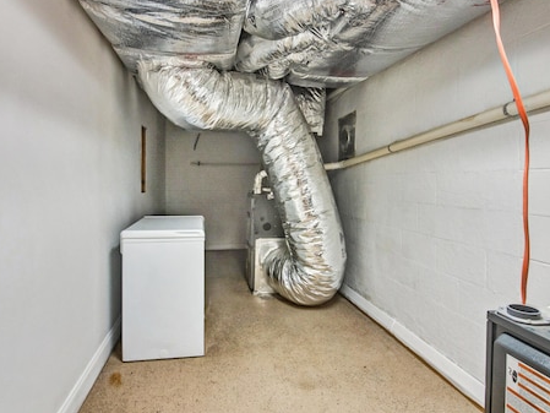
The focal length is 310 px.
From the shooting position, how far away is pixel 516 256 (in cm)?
139

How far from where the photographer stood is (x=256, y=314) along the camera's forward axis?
8.19ft

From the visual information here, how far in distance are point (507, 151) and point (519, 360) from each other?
1057mm

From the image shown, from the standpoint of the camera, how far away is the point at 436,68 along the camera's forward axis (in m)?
1.77

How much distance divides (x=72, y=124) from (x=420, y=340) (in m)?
2.22

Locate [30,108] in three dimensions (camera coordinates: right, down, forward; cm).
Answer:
(-84, -34, 98)

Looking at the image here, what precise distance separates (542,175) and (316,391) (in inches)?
55.4

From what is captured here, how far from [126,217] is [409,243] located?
2006mm

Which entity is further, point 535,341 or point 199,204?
point 199,204

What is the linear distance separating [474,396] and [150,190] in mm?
3009

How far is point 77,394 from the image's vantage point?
1402 mm

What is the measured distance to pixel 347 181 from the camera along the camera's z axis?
2.89 m

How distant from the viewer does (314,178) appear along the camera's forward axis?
2.44 metres

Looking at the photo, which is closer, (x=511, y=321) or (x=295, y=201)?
(x=511, y=321)

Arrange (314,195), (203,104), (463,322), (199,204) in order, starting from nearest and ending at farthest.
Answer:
(463,322)
(203,104)
(314,195)
(199,204)

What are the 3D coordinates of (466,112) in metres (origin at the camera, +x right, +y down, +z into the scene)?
(0.97, -0.49, 1.59)

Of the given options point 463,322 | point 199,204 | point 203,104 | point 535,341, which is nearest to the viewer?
point 535,341

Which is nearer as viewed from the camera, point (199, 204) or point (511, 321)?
point (511, 321)

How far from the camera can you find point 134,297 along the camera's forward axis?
5.87ft

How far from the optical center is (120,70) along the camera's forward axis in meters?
1.97

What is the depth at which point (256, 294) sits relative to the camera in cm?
290

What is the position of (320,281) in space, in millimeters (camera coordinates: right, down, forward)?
(340, 572, 2454)

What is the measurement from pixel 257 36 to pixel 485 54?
1.17m
